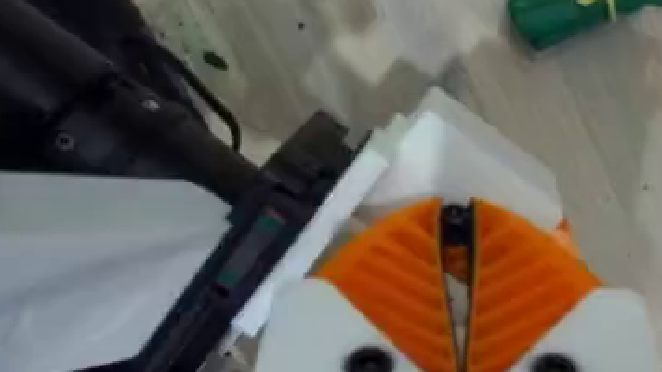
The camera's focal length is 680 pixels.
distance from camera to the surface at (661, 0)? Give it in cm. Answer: 31.1
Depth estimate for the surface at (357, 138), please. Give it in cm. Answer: 38.9
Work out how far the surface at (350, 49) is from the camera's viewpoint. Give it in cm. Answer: 37.4
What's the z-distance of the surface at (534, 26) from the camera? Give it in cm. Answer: 32.2
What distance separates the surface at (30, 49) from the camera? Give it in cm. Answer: 21.6
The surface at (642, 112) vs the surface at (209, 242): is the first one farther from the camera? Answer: Yes.
